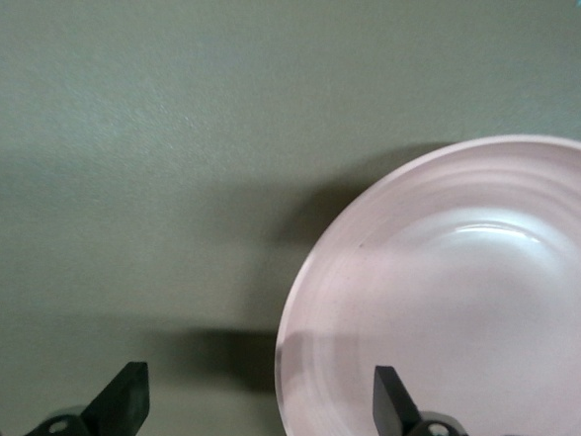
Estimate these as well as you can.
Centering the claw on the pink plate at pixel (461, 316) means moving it 9.8 centimetres right and 2.2 centimetres up.
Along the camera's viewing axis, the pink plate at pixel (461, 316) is 19.0 centimetres out.
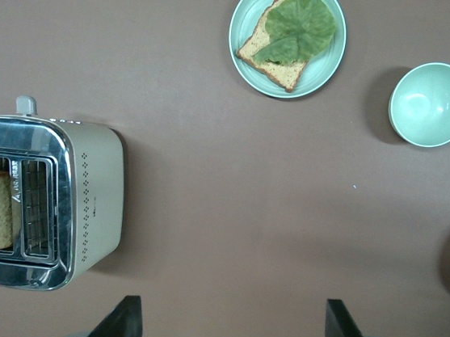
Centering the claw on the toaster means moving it 25.9 centimetres left and 3.0 centimetres up.
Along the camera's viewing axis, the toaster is 43.3 centimetres out.
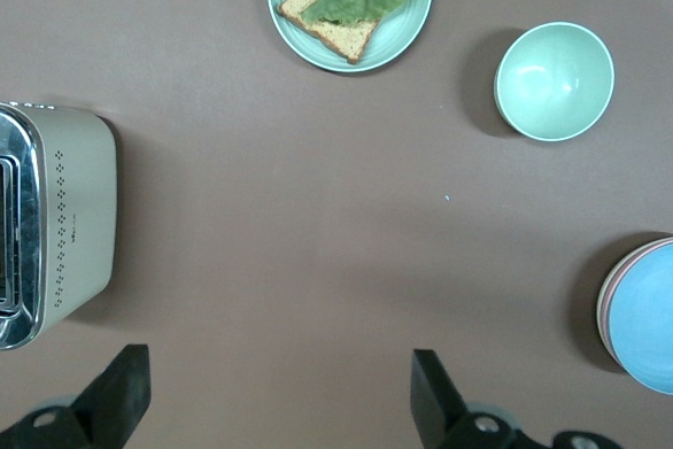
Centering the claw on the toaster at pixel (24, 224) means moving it 26.5 centimetres left and 2.0 centimetres up.
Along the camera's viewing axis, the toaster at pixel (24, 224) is 42.6 centimetres out.
